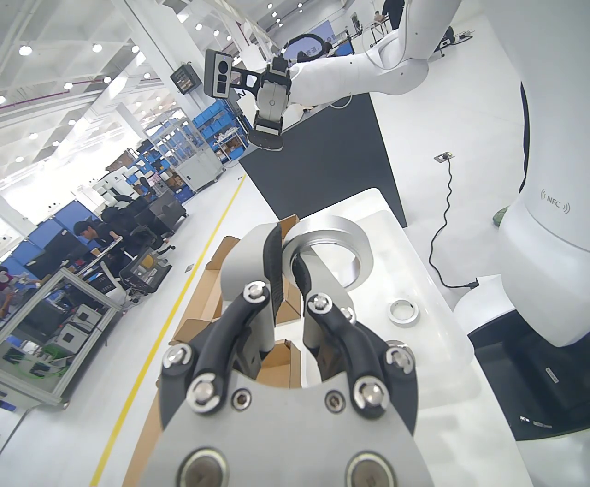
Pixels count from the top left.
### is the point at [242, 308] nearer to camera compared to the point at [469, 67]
yes

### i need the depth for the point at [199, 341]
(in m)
around 0.08 m

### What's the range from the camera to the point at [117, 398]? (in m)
around 1.68 m

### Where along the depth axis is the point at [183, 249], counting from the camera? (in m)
around 3.42 m

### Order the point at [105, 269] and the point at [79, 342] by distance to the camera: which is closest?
the point at [79, 342]

